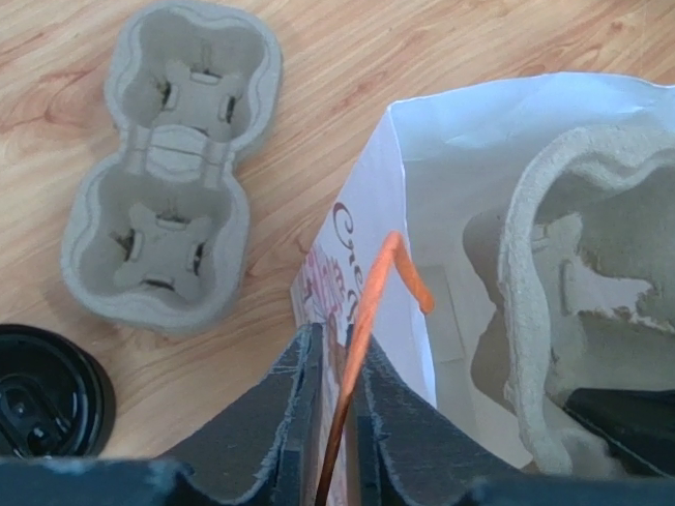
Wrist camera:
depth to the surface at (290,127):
49.6cm
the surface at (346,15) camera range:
52.6cm
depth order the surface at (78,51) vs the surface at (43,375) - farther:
the surface at (78,51)
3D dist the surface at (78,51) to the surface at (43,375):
25.2cm
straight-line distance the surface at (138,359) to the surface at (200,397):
4.8cm
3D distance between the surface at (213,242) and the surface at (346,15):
22.8cm
